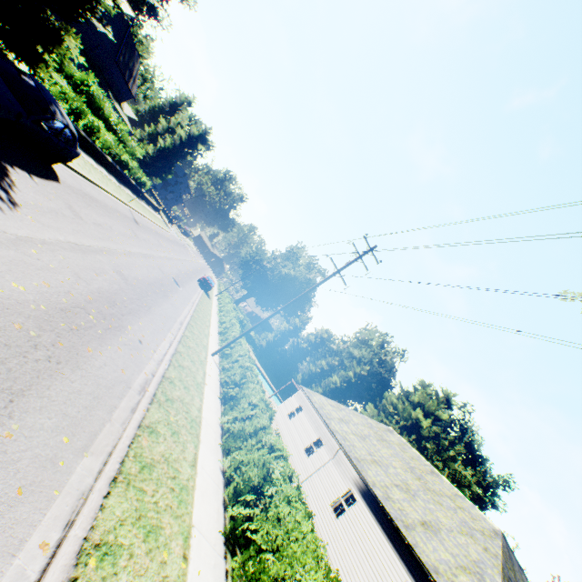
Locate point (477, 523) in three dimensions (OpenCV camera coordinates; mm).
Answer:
(9849, 12245, 15336)

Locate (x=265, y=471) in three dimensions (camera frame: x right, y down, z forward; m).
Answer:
(-0.65, 4.51, 7.27)

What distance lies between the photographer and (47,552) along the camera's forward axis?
3.09 m

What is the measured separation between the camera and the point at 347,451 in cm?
1838

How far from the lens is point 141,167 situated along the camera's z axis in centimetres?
5259

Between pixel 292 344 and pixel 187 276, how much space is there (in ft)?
94.1

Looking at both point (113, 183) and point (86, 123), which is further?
point (113, 183)

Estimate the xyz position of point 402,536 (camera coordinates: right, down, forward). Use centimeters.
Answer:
(489, 1075, 1277)

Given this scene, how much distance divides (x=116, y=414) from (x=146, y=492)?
155 centimetres

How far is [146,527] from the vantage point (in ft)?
14.4

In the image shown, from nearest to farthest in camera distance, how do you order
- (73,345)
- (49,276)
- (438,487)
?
1. (73,345)
2. (49,276)
3. (438,487)

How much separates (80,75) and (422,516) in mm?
39162

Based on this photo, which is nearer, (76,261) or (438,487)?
(76,261)

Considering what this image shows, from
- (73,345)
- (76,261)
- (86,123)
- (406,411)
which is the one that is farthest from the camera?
(406,411)

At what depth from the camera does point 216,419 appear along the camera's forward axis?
34.4 feet

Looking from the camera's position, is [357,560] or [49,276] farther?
[357,560]

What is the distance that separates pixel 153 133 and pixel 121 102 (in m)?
18.5

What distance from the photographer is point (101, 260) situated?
384 inches

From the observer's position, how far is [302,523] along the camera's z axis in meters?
6.31

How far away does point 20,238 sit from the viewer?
20.1ft

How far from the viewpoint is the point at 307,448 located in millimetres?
23125

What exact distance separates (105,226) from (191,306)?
9159 mm

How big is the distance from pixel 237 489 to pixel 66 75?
3351 centimetres
